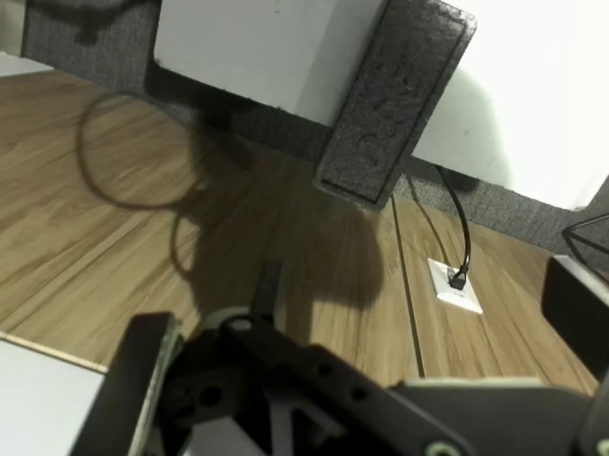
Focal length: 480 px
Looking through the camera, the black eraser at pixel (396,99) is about 28 centimeters away.
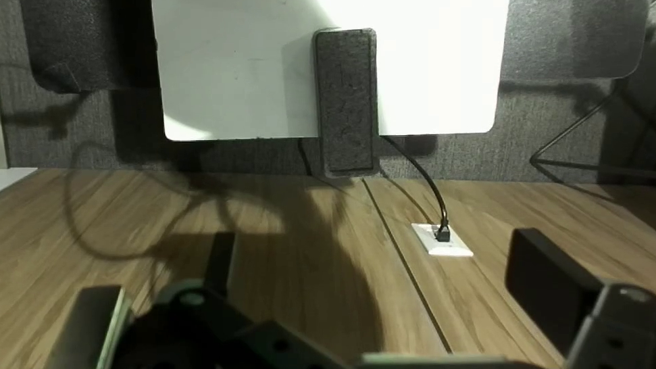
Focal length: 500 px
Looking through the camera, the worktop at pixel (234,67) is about 44 centimeters away.
